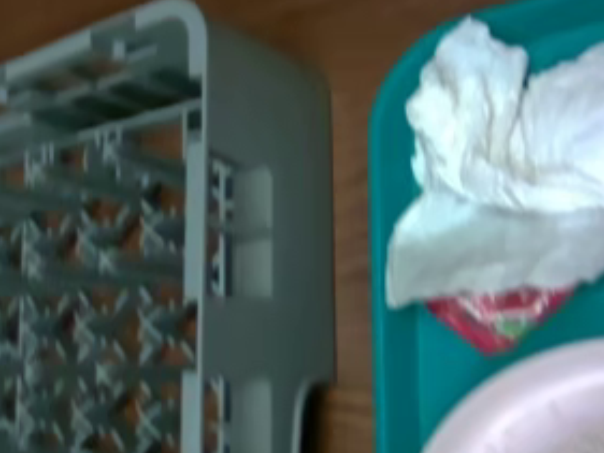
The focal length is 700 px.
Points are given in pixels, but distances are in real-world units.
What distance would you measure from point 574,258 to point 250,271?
0.127 metres

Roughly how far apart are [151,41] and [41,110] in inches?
4.40

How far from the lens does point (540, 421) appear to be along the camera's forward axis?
0.970 feet

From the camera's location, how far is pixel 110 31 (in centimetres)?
33.4

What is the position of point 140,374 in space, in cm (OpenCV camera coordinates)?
(-9.4, 8.7, 39.6)

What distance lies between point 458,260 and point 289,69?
126 mm

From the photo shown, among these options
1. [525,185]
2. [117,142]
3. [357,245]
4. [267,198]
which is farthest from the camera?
[117,142]

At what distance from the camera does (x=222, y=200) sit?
30.8 cm

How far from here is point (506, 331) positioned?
0.316 metres

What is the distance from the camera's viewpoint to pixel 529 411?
295mm

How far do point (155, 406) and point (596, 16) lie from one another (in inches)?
10.98

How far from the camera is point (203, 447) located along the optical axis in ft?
0.888

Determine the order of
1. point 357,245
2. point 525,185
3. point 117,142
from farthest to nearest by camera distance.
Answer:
point 117,142
point 357,245
point 525,185

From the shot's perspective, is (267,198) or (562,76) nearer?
(562,76)

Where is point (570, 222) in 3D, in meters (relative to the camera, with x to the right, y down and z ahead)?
(0.096, -0.001, 0.284)

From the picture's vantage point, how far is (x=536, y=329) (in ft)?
1.036

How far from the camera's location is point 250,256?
0.317 metres

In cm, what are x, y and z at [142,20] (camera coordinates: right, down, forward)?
(-7.4, -9.6, 32.1)

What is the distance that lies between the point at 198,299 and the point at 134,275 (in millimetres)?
145

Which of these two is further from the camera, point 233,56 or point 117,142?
point 117,142

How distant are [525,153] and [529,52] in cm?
5.7

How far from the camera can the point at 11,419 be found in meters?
0.444
